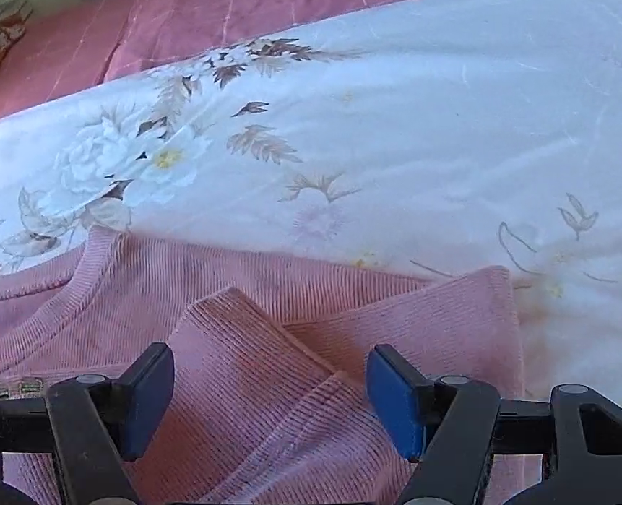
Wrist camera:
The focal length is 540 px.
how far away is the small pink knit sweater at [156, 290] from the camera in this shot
About 242 mm.
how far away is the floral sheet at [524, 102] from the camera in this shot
About 282 mm.
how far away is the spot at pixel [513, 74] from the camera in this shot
About 302 mm.
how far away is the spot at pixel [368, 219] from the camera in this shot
About 250 mm.
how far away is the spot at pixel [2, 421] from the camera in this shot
About 78 mm.
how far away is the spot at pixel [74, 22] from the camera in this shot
About 1607 mm.
